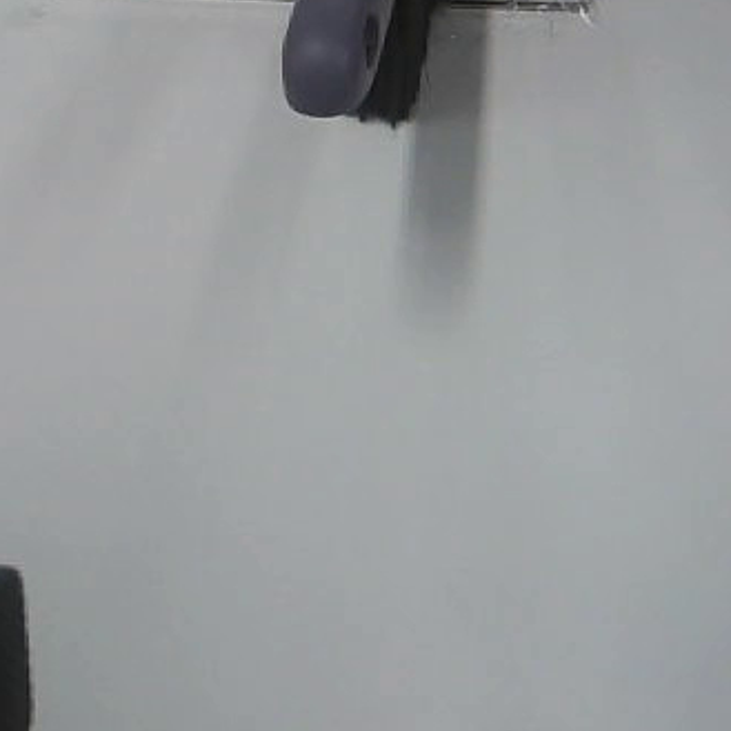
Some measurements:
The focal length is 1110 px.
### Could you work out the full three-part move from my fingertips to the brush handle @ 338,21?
Left by 1.9 centimeters, up by 4.6 centimeters, forward by 25.4 centimeters

